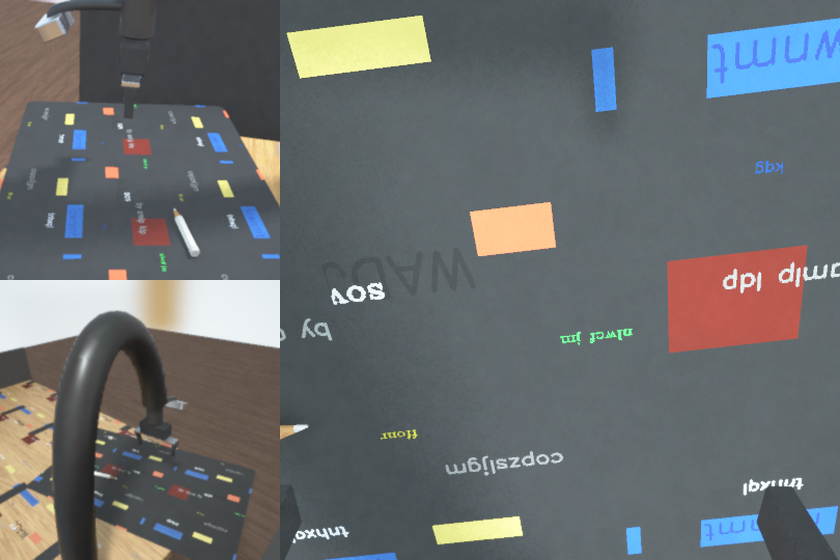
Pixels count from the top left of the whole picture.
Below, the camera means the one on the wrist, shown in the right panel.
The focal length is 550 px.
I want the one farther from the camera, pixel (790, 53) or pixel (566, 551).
pixel (566, 551)
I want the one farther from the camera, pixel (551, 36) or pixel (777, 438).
pixel (777, 438)
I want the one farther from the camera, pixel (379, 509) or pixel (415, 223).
pixel (379, 509)
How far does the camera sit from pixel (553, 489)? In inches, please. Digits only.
10.8
